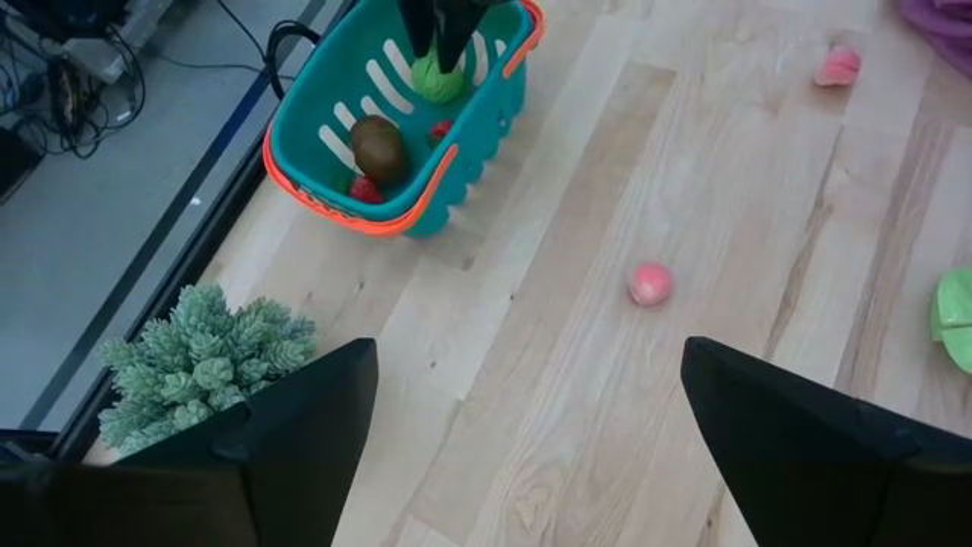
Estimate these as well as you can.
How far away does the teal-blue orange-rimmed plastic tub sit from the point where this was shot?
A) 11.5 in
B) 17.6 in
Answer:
B) 17.6 in
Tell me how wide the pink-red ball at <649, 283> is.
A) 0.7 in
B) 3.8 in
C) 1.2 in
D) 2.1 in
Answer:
C) 1.2 in
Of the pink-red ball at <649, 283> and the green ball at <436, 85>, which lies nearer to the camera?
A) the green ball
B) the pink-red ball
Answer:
B) the pink-red ball
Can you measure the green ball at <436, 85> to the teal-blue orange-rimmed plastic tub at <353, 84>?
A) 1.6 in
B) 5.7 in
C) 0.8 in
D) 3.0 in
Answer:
D) 3.0 in
